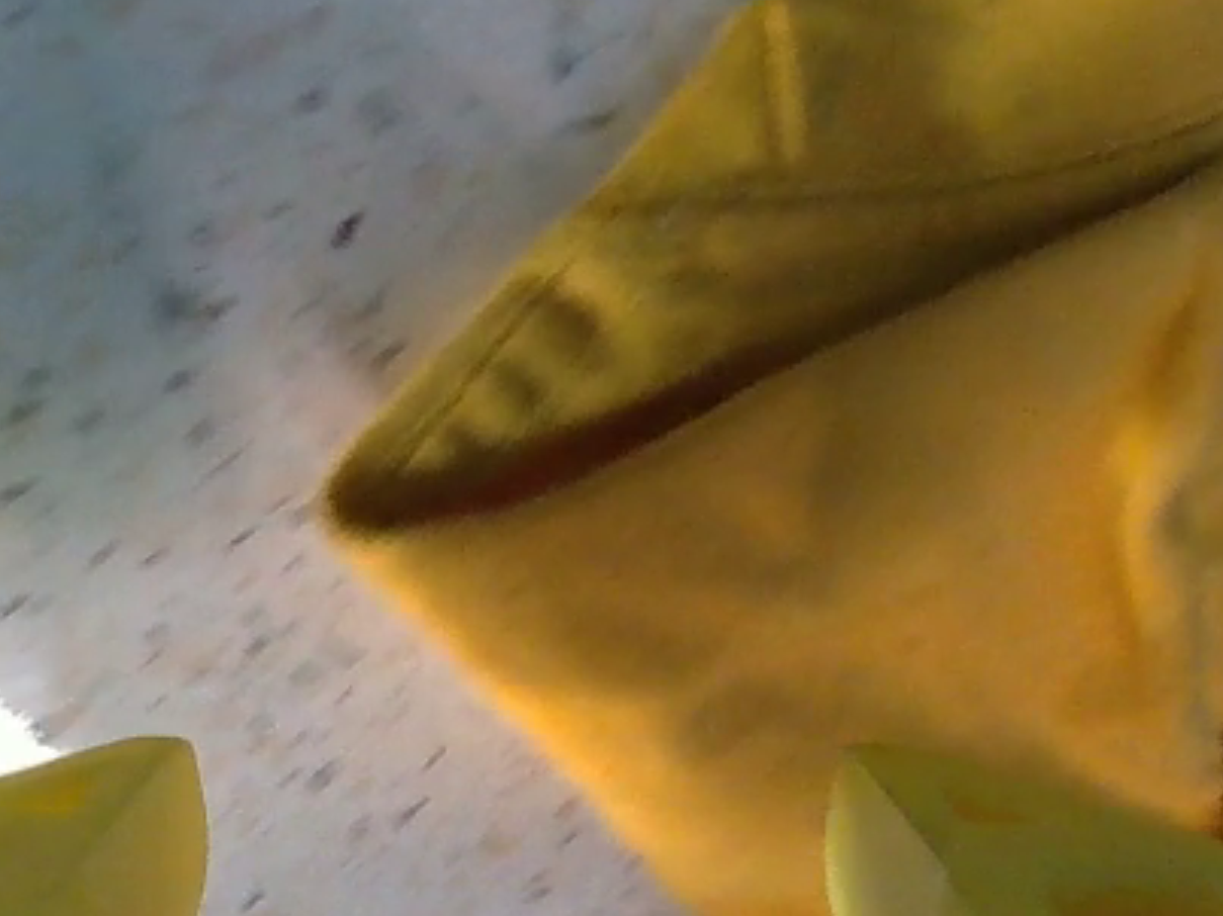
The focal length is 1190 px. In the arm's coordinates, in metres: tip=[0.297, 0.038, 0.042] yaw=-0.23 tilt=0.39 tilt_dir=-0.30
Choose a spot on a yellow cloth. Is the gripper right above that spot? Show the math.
Yellow cloth: at (978, 392)
Spot straight below the gripper: (431, 639)
Gap right in the image ≈ 0.057 m
Gap up in the image ≈ 0.015 m
Image right, in the arm's axes = (cos(yaw), sin(yaw)) = (cos(-0.23), sin(-0.23)) = (0.974, -0.228)
Image up, in the arm's axes = (-sin(yaw), cos(yaw)) = (0.228, 0.974)
Move = gap right * image right + gap up * image up = 0.057 * (0.974, -0.228) + 0.015 * (0.228, 0.974) = (0.059, 0.002) m
New position = tip + move = (0.297, 0.038) + (0.059, 0.002) = (0.356, 0.040) m
Distance to move = sqrt(0.059^2 + 0.002^2) = 0.059 m
Lined up (within 0.02 m)? 0.059 >= 0.02, so no
